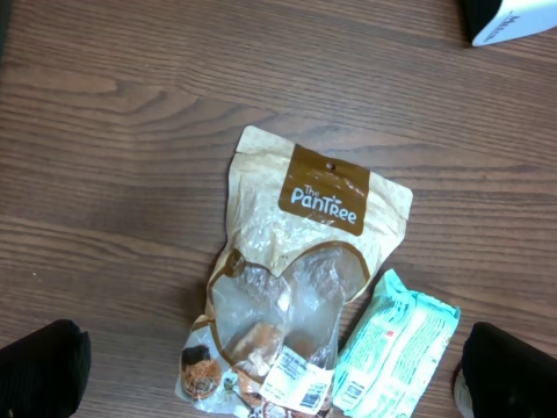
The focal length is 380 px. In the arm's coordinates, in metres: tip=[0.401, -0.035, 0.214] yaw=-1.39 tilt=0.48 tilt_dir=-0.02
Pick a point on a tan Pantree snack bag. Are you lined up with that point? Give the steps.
Tan Pantree snack bag: pixel (318, 213)
Spot straight below the gripper: (236, 256)
Offset right in the image ≈ 0.060 m
Offset up in the image ≈ 0.034 m
Image right, in the arm's axes = (cos(yaw), sin(yaw)) = (cos(-1.39), sin(-1.39)) = (0.180, -0.984)
Image up, in the arm's axes = (-sin(yaw), cos(yaw)) = (0.984, 0.180)
Move = offset right · image right + offset up · image up = 0.060 · (0.180, -0.984) + 0.034 · (0.984, 0.180) = (0.044, -0.053) m
New position = tip + move = (0.401, -0.035) + (0.044, -0.053) = (0.445, -0.088) m
Length of the move = √(0.044² + (-0.053)²) = 0.069 m
Lined up (within 0.02 m)? 0.069 ≥ 0.02, so no
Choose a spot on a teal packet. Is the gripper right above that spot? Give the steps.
Teal packet: pixel (398, 341)
Spot straight below the gripper: (236, 256)
Offset right in the image ≈ 0.131 m
Offset up in the image ≈ -0.070 m
Image right, in the arm's axes = (cos(yaw), sin(yaw)) = (cos(-1.39), sin(-1.39)) = (0.180, -0.984)
Image up, in the arm's axes = (-sin(yaw), cos(yaw)) = (0.984, 0.180)
Move = offset right · image right + offset up · image up = 0.131 · (0.180, -0.984) + (-0.070) · (0.984, 0.180) = (-0.045, -0.142) m
New position = tip + move = (0.401, -0.035) + (-0.045, -0.142) = (0.356, -0.177) m
Length of the move = √((-0.045)² + (-0.142)²) = 0.149 m
Lined up (within 0.02 m)? 0.149 ≥ 0.02, so no
